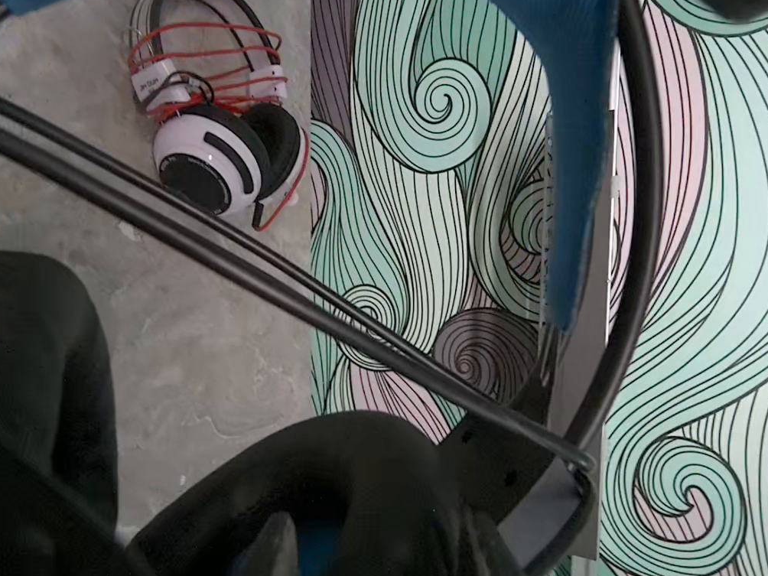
<question>Is 60 cm more than the distance from the fingertips to the white headphones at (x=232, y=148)? Yes or no?</question>
<answer>yes</answer>
